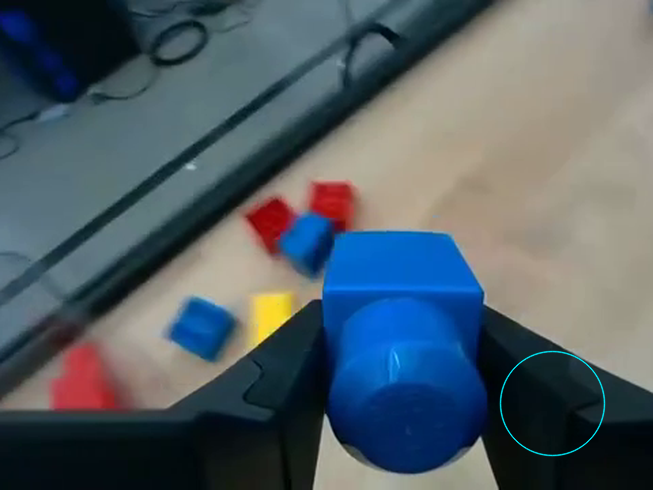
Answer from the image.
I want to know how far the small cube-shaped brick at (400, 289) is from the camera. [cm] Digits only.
8.2
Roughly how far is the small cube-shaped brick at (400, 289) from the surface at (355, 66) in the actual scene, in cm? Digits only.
36.6
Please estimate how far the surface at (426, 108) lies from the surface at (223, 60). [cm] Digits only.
183.5
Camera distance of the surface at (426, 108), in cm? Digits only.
36.1
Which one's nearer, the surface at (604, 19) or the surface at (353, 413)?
surface at (353, 413)
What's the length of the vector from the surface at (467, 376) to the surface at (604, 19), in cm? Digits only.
43.0
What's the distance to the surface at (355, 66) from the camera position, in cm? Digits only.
40.4
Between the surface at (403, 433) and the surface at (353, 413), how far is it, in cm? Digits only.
0.9
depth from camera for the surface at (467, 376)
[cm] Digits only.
6.9
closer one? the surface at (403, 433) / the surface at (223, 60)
surface at (403, 433)
